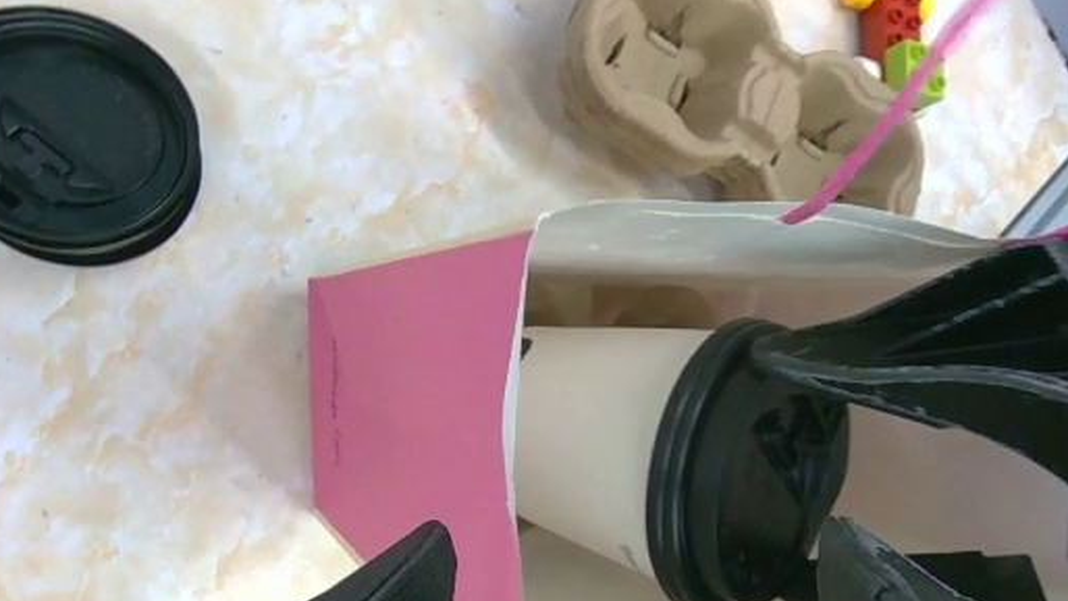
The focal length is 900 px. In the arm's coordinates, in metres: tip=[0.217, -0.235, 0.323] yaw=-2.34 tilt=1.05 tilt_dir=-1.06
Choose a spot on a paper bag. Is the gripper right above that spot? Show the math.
Paper bag: at (942, 487)
Going straight down, the gripper lands at: (342, 532)
Offset right in the picture: about 0.164 m
Offset up in the picture: about 0.016 m
Picture right, in the arm's axes = (cos(yaw), sin(yaw)) = (cos(-2.34), sin(-2.34)) = (-0.696, -0.718)
Picture up, in the arm's axes = (-sin(yaw), cos(yaw)) = (0.718, -0.696)
Move = offset right * picture right + offset up * picture up = 0.164 * (-0.696, -0.718) + 0.016 * (0.718, -0.696) = (-0.103, -0.129) m
New position = tip + move = (0.217, -0.235) + (-0.103, -0.129) = (0.114, -0.364) m
Length of the move = sqrt((-0.103)^2 + (-0.129)^2) = 0.165 m
Lined up (within 0.02 m)? 0.165 >= 0.02, so no
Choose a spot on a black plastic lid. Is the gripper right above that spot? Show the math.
Black plastic lid: at (48, 111)
Going straight down, the gripper lands at: (342, 532)
Offset right in the picture: about -0.124 m
Offset up in the picture: about 0.161 m
Picture right, in the arm's axes = (cos(yaw), sin(yaw)) = (cos(-2.34), sin(-2.34)) = (-0.696, -0.718)
Picture up, in the arm's axes = (-sin(yaw), cos(yaw)) = (0.718, -0.696)
Move = offset right * picture right + offset up * picture up = -0.124 * (-0.696, -0.718) + 0.161 * (0.718, -0.696) = (0.202, -0.023) m
New position = tip + move = (0.217, -0.235) + (0.202, -0.023) = (0.419, -0.258) m
Length of the move = sqrt(0.202^2 + (-0.023)^2) = 0.203 m
Lined up (within 0.02 m)? 0.203 >= 0.02, so no
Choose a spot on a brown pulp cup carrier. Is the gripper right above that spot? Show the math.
Brown pulp cup carrier: at (728, 107)
Going straight down, the gripper lands at: (342, 532)
Offset right in the picture: about 0.168 m
Offset up in the picture: about 0.215 m
Picture right, in the arm's axes = (cos(yaw), sin(yaw)) = (cos(-2.34), sin(-2.34)) = (-0.696, -0.718)
Picture up, in the arm's axes = (-sin(yaw), cos(yaw)) = (0.718, -0.696)
Move = offset right * picture right + offset up * picture up = 0.168 * (-0.696, -0.718) + 0.215 * (0.718, -0.696) = (0.037, -0.270) m
New position = tip + move = (0.217, -0.235) + (0.037, -0.270) = (0.254, -0.505) m
Length of the move = sqrt(0.037^2 + (-0.270)^2) = 0.273 m
Lined up (within 0.02 m)? 0.273 >= 0.02, so no
